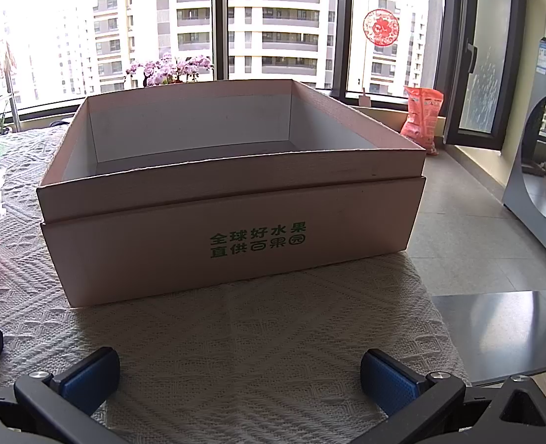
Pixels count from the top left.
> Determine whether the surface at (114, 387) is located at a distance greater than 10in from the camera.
no
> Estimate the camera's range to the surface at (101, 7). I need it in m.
1.759m
